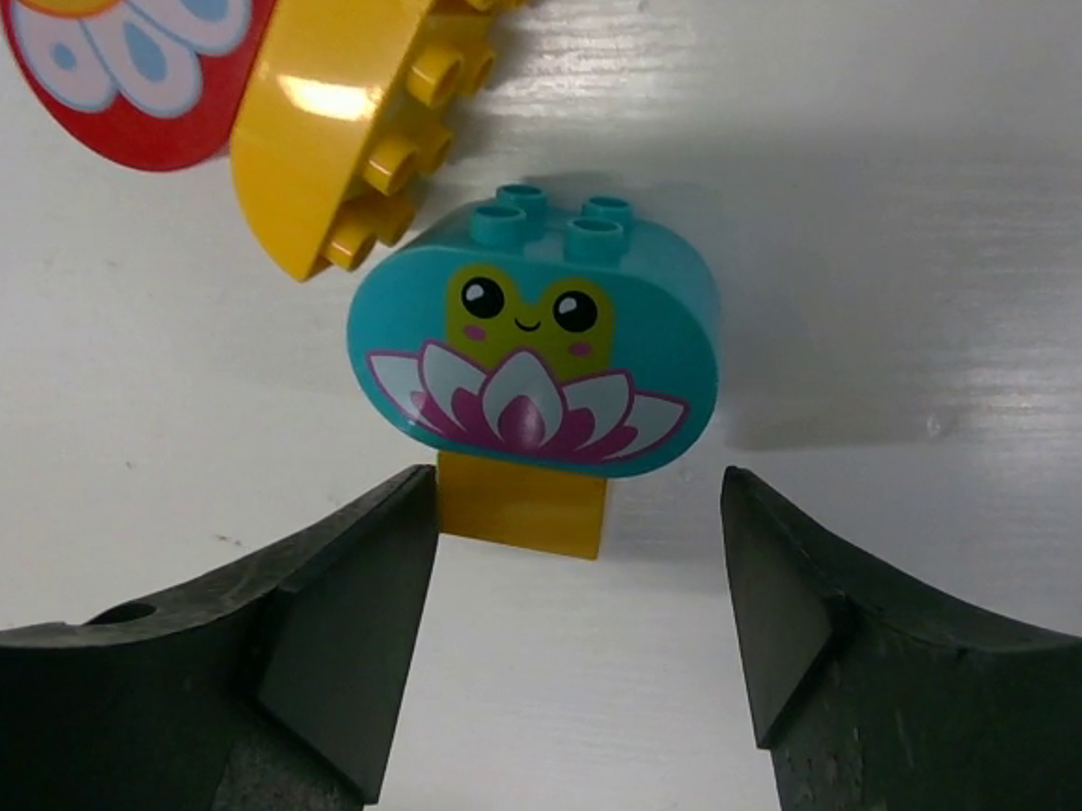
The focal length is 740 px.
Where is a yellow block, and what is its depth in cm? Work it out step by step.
Pixel: (525, 508)
Opposite edges: (439, 492), (603, 520)
Apparent span = sqrt((603 - 439)**2 + (520 - 492)**2) = 166 px
Actual span ~ 2.9 cm
Depth = focal length * actual span / apparent span = 740 * 2.9 / 166 = 12.9 cm
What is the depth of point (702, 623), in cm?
18.2
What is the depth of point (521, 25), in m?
0.127
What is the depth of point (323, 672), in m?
0.091
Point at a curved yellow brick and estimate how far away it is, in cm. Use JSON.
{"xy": [366, 90], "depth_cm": 10.4}
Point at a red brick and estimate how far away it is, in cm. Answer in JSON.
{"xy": [124, 25], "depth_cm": 10.5}
